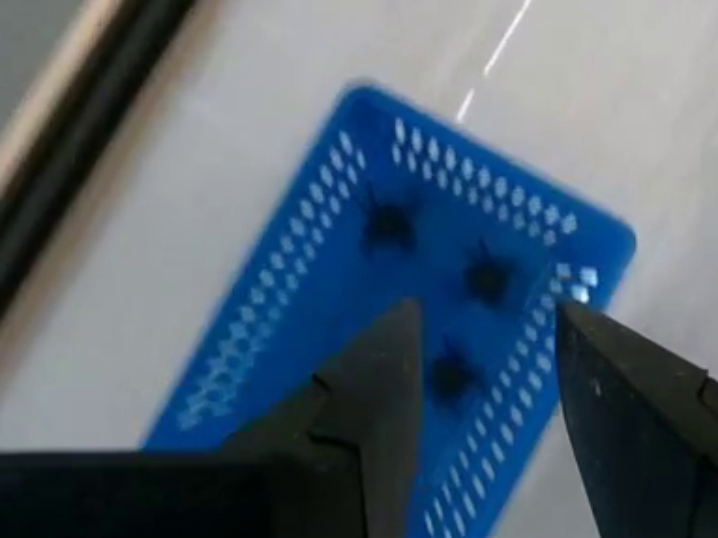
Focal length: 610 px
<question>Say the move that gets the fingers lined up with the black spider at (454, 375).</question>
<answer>Left by 3 mm, down by 91 mm.</answer>
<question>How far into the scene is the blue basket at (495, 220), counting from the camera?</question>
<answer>251 mm.</answer>
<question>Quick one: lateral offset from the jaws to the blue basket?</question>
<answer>Right by 14 mm.</answer>
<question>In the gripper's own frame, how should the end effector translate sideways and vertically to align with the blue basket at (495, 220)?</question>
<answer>Right by 14 mm, down by 31 mm.</answer>
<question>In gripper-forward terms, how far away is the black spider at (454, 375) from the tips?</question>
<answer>118 mm.</answer>
